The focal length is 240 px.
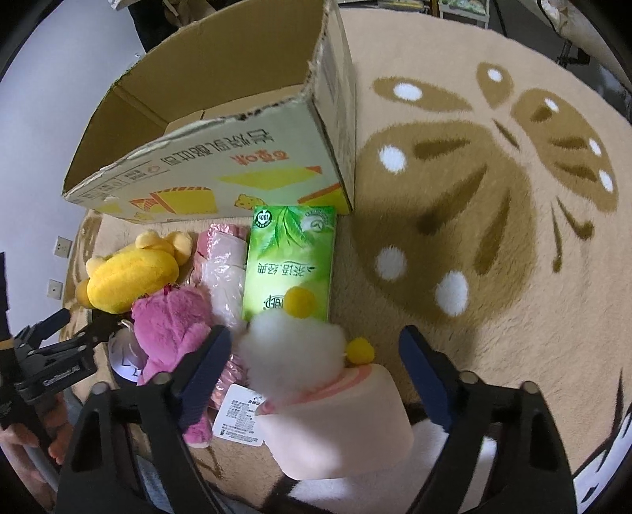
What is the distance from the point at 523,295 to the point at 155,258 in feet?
0.857

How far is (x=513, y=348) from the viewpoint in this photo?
11.4 centimetres

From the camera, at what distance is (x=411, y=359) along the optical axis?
0.092 m

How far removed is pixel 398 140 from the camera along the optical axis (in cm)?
16.3

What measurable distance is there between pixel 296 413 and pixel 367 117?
0.696ft

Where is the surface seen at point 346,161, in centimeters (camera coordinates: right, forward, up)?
(1.7, 12.4, 5.5)

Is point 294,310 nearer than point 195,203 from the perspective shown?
Yes

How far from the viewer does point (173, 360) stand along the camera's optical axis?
118 millimetres

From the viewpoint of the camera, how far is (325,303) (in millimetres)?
134

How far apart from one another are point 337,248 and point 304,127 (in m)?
0.097

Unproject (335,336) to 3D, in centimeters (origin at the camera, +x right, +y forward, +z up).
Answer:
(1.0, 12.2, -3.8)

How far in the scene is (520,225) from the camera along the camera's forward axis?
0.128 meters

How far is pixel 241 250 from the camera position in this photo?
0.161 m

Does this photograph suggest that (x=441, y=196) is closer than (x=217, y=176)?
No

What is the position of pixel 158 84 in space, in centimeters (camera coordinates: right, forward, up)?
(-16.4, 16.4, 18.6)

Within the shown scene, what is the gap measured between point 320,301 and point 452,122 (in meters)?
0.177

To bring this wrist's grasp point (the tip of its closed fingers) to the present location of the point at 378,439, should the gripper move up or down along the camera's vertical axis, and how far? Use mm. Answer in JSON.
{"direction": "down", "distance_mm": 49}

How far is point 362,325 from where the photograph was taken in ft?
0.486

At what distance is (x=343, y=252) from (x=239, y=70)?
19.4 cm

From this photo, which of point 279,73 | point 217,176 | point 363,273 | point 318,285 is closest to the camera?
point 217,176

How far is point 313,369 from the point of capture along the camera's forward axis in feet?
0.366

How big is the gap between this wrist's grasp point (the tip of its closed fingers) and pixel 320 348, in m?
0.016

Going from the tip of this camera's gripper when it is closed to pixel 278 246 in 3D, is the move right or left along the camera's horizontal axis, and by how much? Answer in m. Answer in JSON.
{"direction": "left", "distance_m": 0.023}

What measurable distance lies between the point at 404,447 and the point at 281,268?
11.9 centimetres

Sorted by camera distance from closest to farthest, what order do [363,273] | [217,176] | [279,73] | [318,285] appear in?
[217,176]
[318,285]
[363,273]
[279,73]

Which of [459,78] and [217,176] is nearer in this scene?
[217,176]

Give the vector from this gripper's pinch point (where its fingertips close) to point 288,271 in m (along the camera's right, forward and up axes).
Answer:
(-0.016, 0.008, 0.031)
